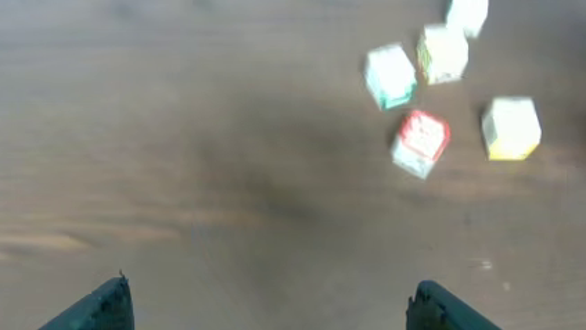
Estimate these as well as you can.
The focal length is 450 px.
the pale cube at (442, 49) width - 4.2 centimetres
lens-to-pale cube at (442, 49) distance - 38.0 centimetres
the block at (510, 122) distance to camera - 34.6 centimetres
